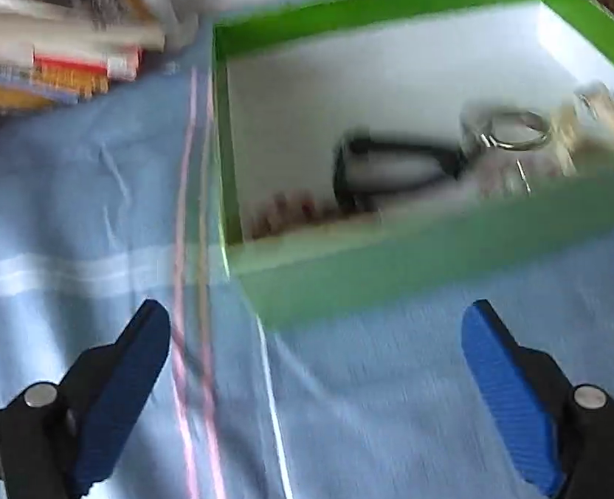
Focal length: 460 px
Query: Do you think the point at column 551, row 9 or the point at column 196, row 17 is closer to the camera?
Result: The point at column 551, row 9.
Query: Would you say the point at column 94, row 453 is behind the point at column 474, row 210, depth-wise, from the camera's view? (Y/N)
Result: N.
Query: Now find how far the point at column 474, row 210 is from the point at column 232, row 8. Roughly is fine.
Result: Around 44 cm.
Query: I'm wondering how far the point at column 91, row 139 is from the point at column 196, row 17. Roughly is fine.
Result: Around 22 cm.
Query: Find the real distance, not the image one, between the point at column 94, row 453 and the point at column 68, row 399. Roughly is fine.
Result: Around 1 cm.
